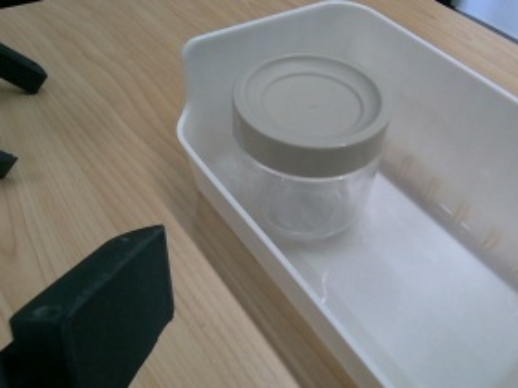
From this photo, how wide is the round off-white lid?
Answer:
roughly 2.8 inches
